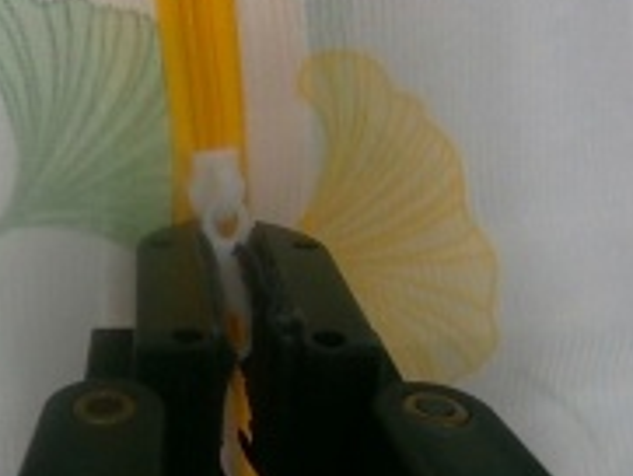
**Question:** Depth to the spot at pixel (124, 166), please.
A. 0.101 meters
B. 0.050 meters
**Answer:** A. 0.101 meters

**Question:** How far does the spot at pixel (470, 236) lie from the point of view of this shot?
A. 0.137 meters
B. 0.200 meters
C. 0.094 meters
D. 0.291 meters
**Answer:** A. 0.137 meters

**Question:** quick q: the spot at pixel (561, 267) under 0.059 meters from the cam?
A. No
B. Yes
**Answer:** A. No

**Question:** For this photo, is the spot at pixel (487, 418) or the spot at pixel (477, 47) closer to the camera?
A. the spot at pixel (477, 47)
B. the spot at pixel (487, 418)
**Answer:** B. the spot at pixel (487, 418)

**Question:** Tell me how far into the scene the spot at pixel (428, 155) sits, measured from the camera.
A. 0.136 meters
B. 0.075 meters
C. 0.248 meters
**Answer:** A. 0.136 meters

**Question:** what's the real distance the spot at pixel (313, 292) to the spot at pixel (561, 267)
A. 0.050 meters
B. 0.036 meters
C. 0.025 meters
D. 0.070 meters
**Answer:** D. 0.070 meters

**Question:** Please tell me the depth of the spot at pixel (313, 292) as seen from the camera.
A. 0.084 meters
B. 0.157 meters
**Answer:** A. 0.084 meters

